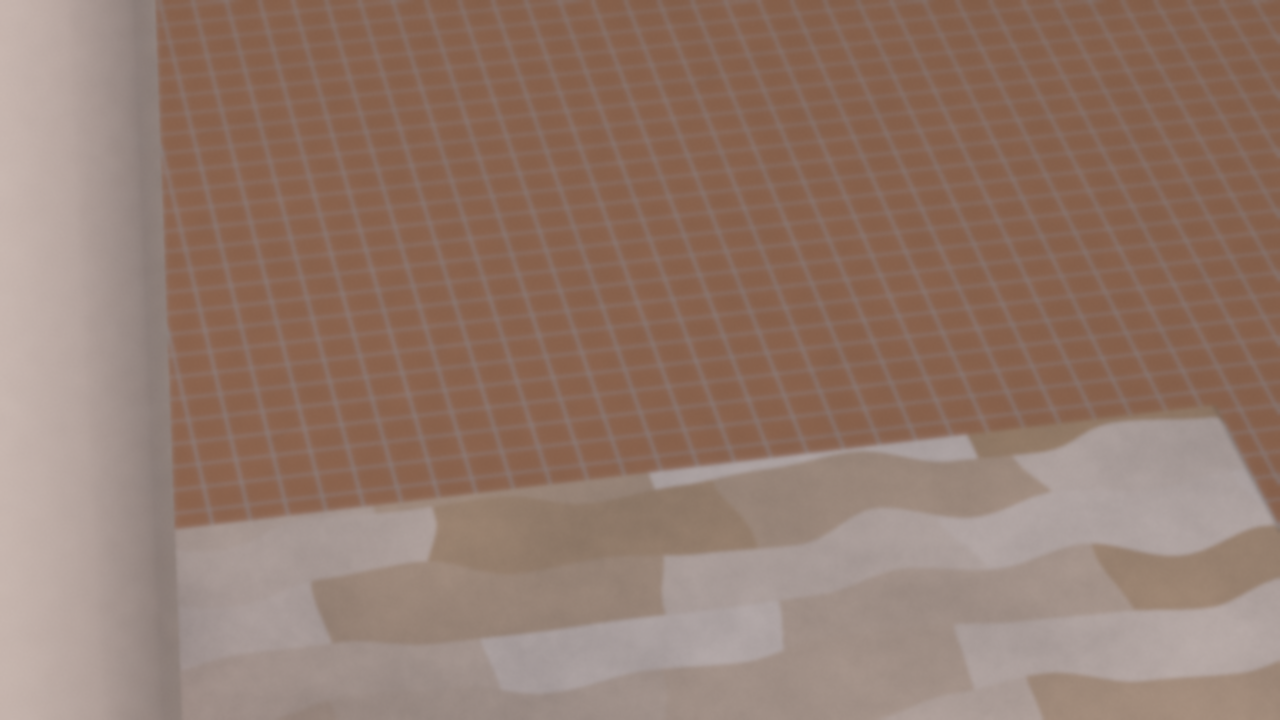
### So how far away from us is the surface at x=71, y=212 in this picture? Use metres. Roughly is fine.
~0.7 m.

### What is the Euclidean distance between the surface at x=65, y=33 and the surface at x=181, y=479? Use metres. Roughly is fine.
~1.8 m.

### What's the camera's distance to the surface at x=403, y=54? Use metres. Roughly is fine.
~2.8 m.

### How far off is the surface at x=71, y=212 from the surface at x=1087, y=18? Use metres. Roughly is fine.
~2.2 m.

